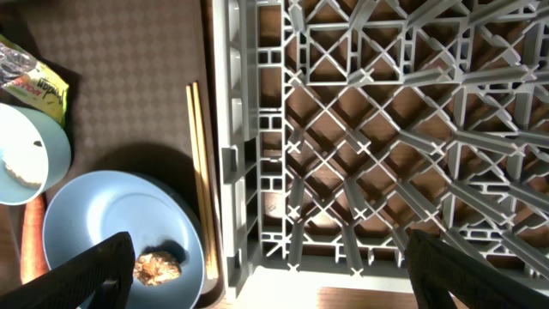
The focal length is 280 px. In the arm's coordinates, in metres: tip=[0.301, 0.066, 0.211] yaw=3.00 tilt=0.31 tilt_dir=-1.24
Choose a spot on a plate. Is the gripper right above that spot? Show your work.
Plate: pixel (111, 202)
Spot straight below the gripper: (301, 154)
Offset right in the picture ≈ -0.239 m
Offset up in the picture ≈ -0.069 m
Picture right, in the arm's axes = (cos(yaw), sin(yaw)) = (cos(3.00), sin(3.00)) = (-0.990, 0.141)
Picture up, in the arm's axes = (-sin(yaw), cos(yaw)) = (-0.141, -0.990)
Move = offset right × picture right + offset up × picture up = -0.239 × (-0.990, 0.141) + (-0.069) × (-0.141, -0.990) = (0.246, 0.035) m
New position = tip + move = (0.301, 0.066) + (0.246, 0.035) = (0.547, 0.101) m
Distance to move = √(0.246² + 0.035²) = 0.248 m
Lined up (within 0.02 m)? 0.248 ≥ 0.02, so no
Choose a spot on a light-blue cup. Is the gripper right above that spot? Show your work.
Light-blue cup: pixel (21, 119)
Spot straight below the gripper: (301, 154)
Offset right in the picture ≈ -0.337 m
Offset up in the picture ≈ 0.034 m
Picture right, in the arm's axes = (cos(yaw), sin(yaw)) = (cos(3.00), sin(3.00)) = (-0.990, 0.141)
Picture up, in the arm's axes = (-sin(yaw), cos(yaw)) = (-0.141, -0.990)
Move = offset right × picture right + offset up × picture up = -0.337 × (-0.990, 0.141) + 0.034 × (-0.141, -0.990) = (0.329, -0.081) m
New position = tip + move = (0.301, 0.066) + (0.329, -0.081) = (0.630, -0.015) m
Distance to move = √(0.329² + (-0.081)²) = 0.339 m
Lined up (within 0.02 m)? 0.339 ≥ 0.02, so no
